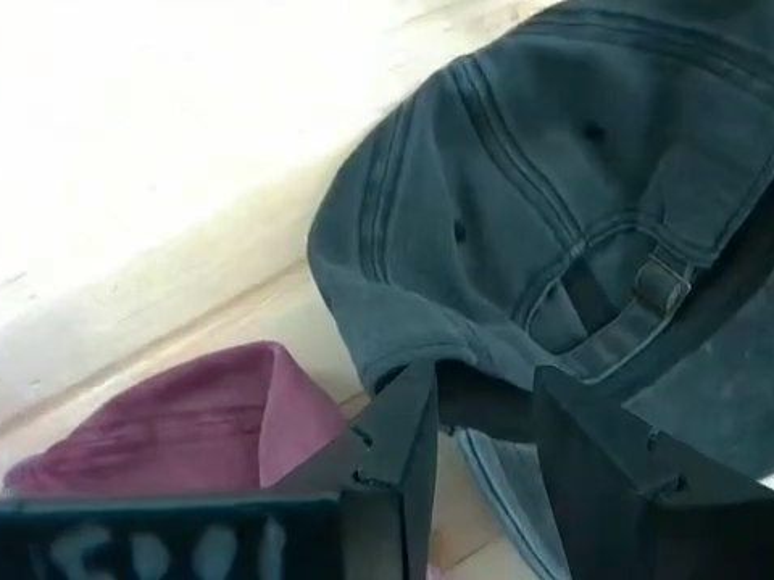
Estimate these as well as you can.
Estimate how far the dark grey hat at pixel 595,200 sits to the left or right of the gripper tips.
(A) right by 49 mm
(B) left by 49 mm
A

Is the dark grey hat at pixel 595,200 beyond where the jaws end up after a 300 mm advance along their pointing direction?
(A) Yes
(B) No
B

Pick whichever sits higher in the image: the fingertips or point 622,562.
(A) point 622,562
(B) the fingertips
B

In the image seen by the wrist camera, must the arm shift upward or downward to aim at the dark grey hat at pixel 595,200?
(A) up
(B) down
A

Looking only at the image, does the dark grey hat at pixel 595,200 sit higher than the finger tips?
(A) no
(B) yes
B

